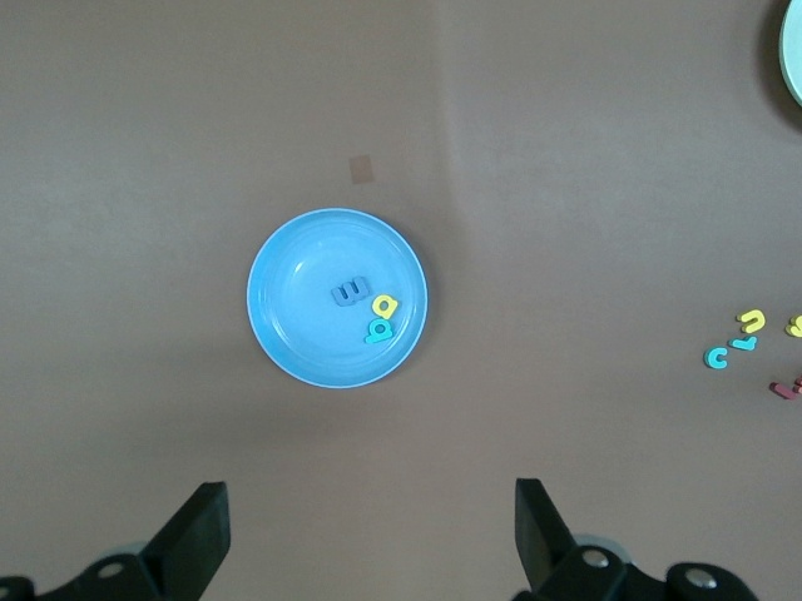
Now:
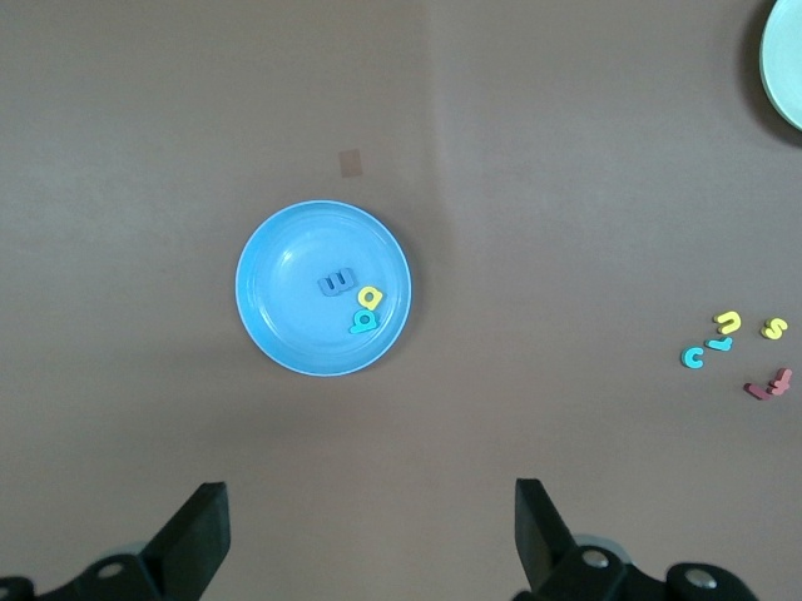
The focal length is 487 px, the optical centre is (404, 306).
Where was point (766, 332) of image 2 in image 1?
[791, 330]
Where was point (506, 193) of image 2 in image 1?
[522, 195]
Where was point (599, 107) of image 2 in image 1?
[615, 104]
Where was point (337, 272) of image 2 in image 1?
[351, 281]
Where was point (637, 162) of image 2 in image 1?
[654, 159]
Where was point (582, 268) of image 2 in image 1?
[600, 270]
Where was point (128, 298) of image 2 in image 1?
[136, 313]
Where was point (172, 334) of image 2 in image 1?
[182, 349]
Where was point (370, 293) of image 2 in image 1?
[385, 302]
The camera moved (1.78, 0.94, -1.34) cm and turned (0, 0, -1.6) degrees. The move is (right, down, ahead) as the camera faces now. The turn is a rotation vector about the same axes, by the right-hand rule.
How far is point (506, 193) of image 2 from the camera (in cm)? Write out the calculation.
Match in image 1: (522, 195)
Lens distortion: small
With the camera's turn undone = (522, 195) rotated by (0, 0, 1.6) degrees = (525, 198)
Disparity in x = 525 - 506 = 19 px
Pixels from centre = 525 - 404 = 121 px
Depth = (focal length * move right - pixels from centre * move ahead) / disparity = (487 * 1.78 - 121 * (-1.34)) / 19 = (866.86 - (-162.14)) / 19 = 1029 / 19 = 54.2 cm
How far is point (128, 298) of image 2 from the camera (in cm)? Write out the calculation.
Match in image 1: (136, 313)
Lens distortion: small
With the camera's turn undone = (136, 313) rotated by (0, 0, 1.6) degrees = (136, 306)
Disparity in x = 136 - 128 = 8 px, too small to triangulate
Depth by eye ~ 57.7 cm
